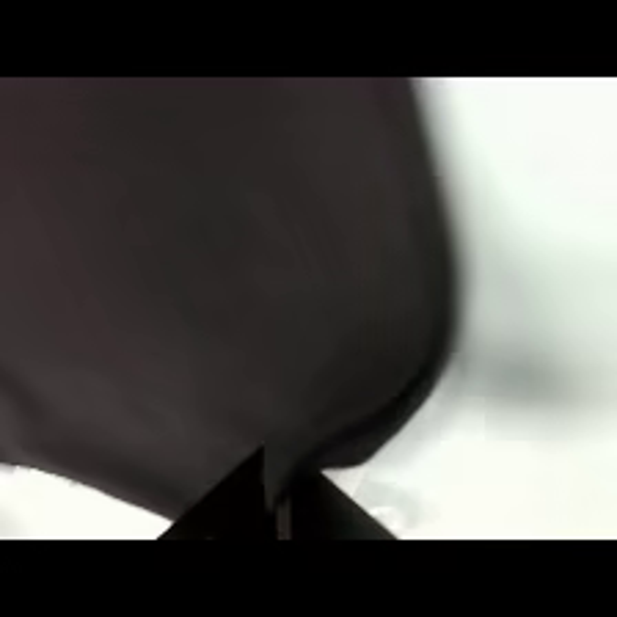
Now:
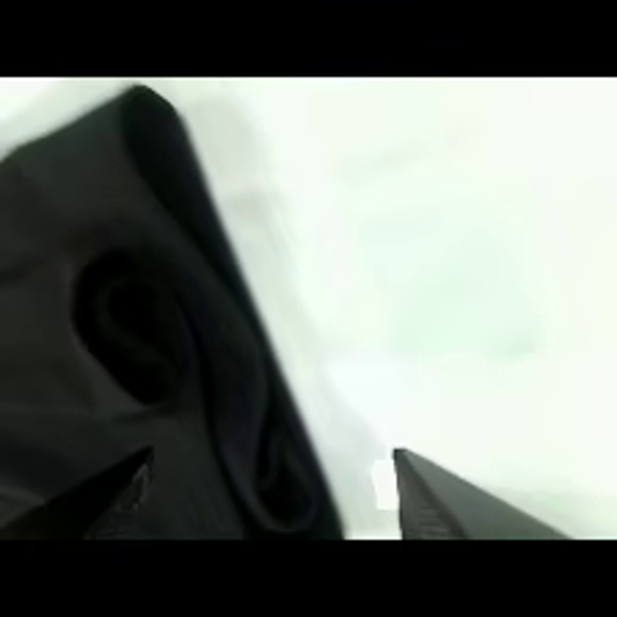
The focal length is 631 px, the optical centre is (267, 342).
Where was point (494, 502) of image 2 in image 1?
on the gripper
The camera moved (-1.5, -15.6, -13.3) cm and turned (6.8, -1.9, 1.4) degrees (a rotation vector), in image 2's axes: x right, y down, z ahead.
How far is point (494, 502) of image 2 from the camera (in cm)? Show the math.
In image 1: it moves with the camera, so can't triangulate
Depth by eye ≈ 15.0 cm
